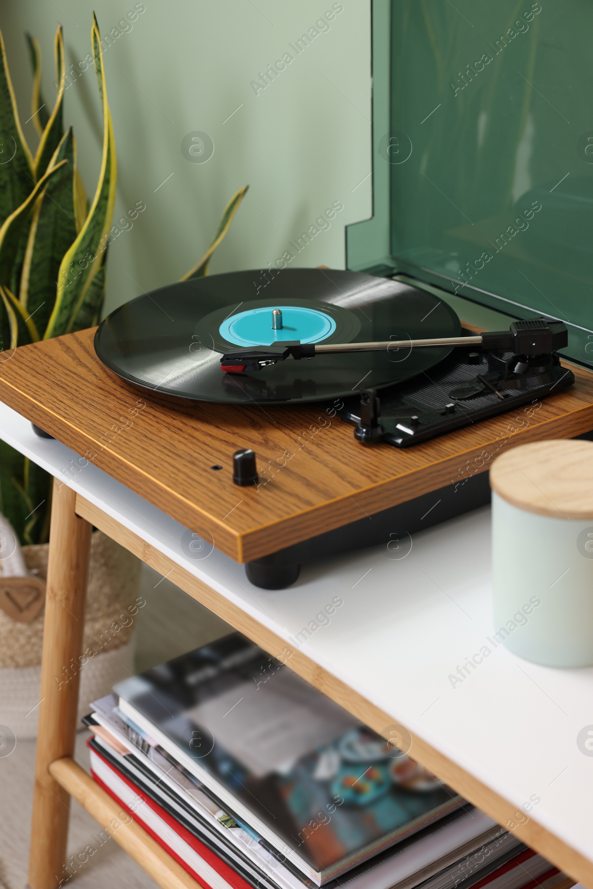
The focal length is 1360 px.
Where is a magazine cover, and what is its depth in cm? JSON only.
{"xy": [285, 753], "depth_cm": 112.0}
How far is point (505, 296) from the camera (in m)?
1.206
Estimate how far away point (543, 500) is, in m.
0.831
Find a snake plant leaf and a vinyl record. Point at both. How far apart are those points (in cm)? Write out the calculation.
Snake plant leaf: at (93, 223), depth ≈ 147.8 cm
Vinyl record: at (244, 319), depth ≈ 109.6 cm
Difference across the image ≈ 22.7 cm
Depth difference = 147.8 - 109.6 = 38.2 cm
Total distance = sqrt(difference across the image^2 + depth difference^2) = sqrt(22.7^2 + 38.2^2) = 44.4 cm
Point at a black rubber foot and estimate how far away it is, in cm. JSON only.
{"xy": [271, 575], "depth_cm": 93.0}
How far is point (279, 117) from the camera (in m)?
1.533
